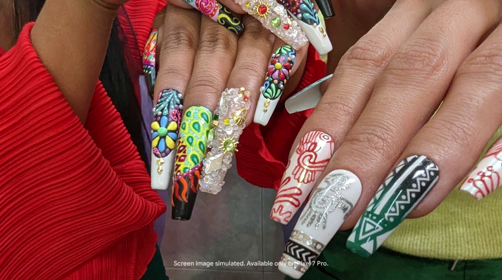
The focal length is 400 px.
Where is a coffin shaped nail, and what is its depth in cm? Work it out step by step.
Position in the image: (189, 160)
Endpoints: (179, 219), (199, 106)
Apparent span = sqrt((199 - 179)^2 + (219 - 106)^2) = 115 px
True span ≈ 4.6 cm
Distance from the camera = focal length * true span / apparent span = 400 * 4.6 / 115 = 16.0 cm
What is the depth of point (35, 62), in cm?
14.6
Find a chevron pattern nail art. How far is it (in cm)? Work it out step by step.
Position in the image: (393, 203)
Endpoints: (354, 252), (429, 158)
Apparent span = sqrt((429 - 354)^2 + (252 - 158)^2) = 120 px
True span ≈ 4.1 cm
Distance from the camera = focal length * true span / apparent span = 400 * 4.1 / 120 = 13.7 cm
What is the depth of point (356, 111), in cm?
15.1
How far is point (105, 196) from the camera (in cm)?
17.3
